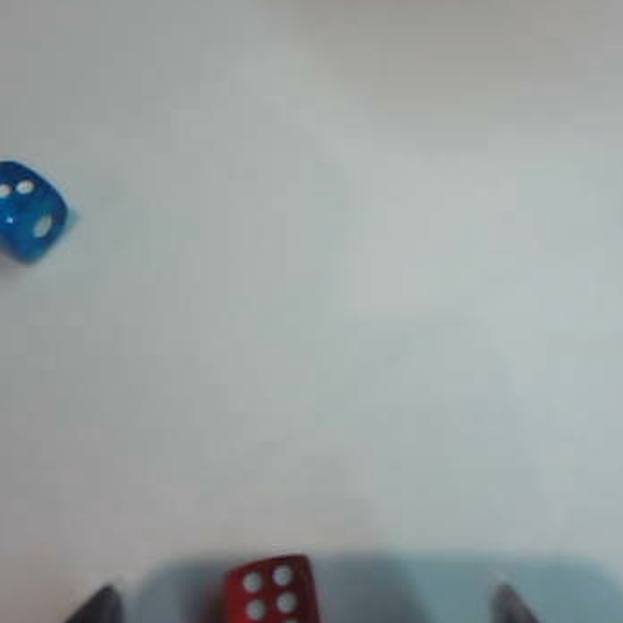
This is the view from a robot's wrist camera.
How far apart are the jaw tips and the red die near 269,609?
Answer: 14 millimetres
